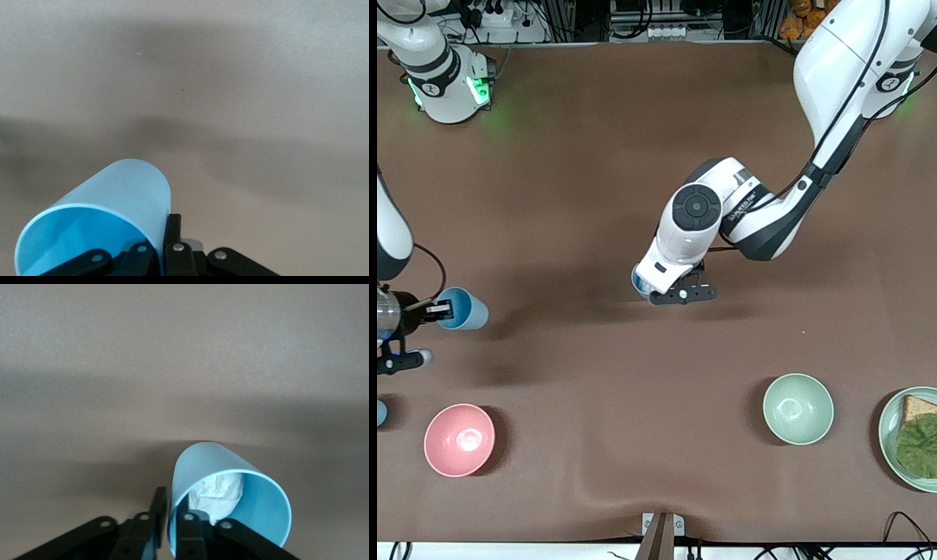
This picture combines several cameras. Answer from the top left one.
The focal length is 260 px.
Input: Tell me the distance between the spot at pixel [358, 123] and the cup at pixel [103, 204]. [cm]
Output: 24.3cm
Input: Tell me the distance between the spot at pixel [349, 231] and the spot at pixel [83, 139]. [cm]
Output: 33.3cm
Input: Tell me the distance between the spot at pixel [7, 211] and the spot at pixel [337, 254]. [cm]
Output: 47.2cm
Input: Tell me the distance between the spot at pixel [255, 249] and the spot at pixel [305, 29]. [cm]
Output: 26.1cm
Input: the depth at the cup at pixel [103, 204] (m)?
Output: 0.121m
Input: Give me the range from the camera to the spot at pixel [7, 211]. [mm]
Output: 399mm
